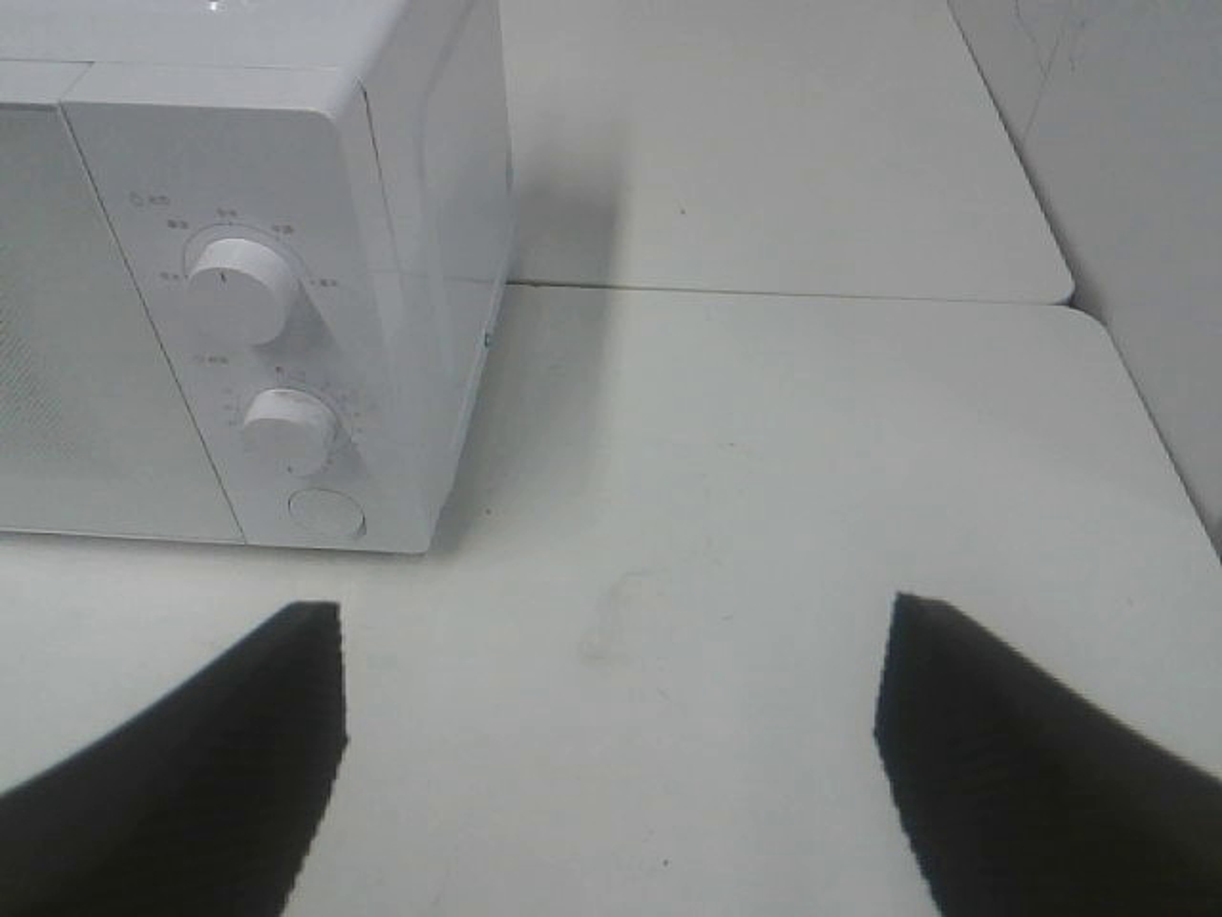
Looking through the camera, the white round timer knob seen at (291, 428) is about 39.3 cm away.
The breadth of the white round timer knob seen at (291, 428) is about 3.7 cm.
